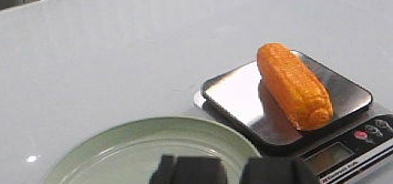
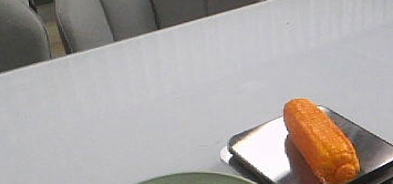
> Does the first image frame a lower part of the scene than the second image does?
Yes.
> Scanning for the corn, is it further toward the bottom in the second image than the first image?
Yes.
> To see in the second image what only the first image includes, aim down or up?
Down.
